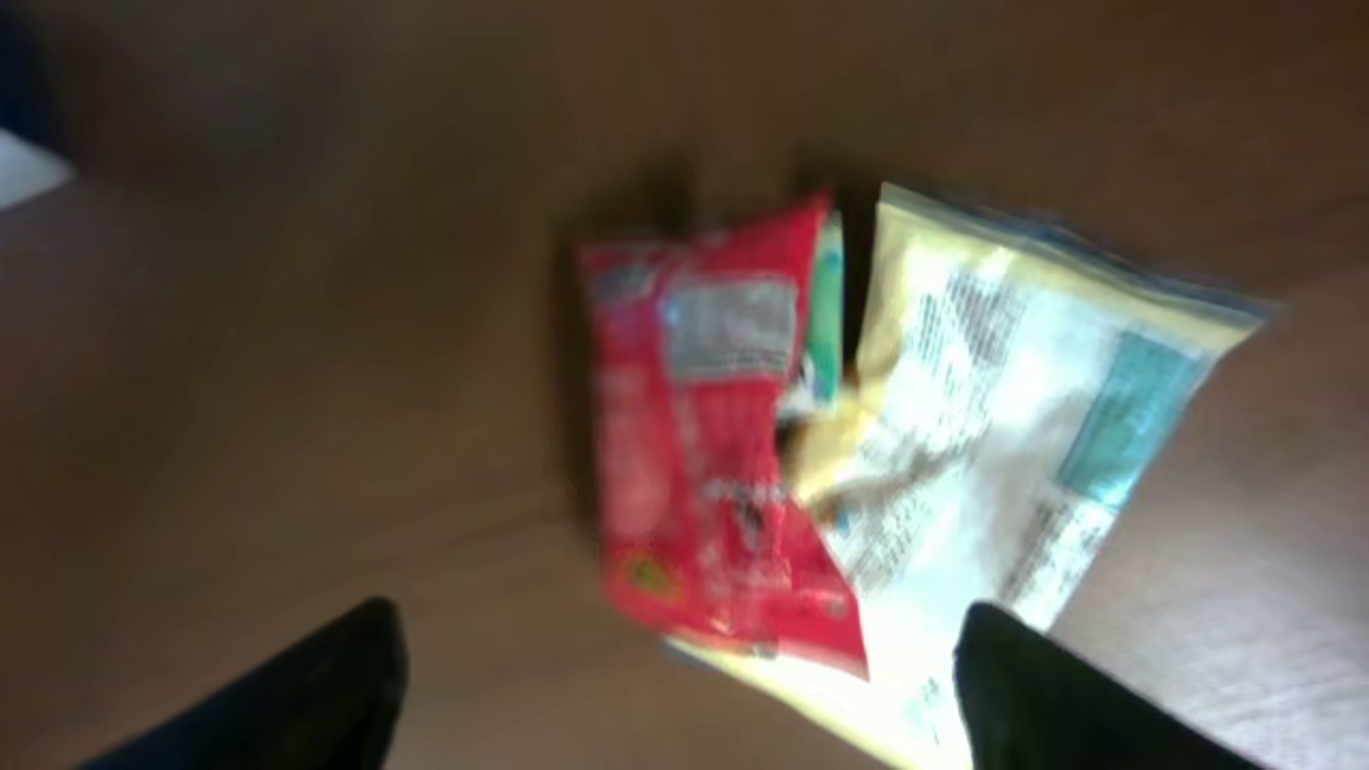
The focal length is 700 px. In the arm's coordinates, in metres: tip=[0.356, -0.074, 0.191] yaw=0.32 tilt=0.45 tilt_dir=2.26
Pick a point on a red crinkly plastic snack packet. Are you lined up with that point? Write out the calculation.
Red crinkly plastic snack packet: at (719, 570)
Going straight down, the gripper lands at: (745, 495)
Gap right in the image ~ -0.009 m
Gap up in the image ~ -0.028 m
Image right, in the arm's axes = (cos(yaw), sin(yaw)) = (cos(0.32), sin(0.32)) = (0.949, 0.315)
Image up, in the arm's axes = (-sin(yaw), cos(yaw)) = (-0.315, 0.949)
Move = gap right * image right + gap up * image up = -0.009 * (0.949, 0.315) + (-0.028) * (-0.315, 0.949) = (0.000, -0.029) m
Target = tip + move = (0.356, -0.074) + (0.000, -0.029) = (0.356, -0.103) m
Length of the move = sqrt(0.000**2 + (-0.029)**2) = 0.029 m
Lined up (within 0.02 m)? 0.029 >= 0.02, so no
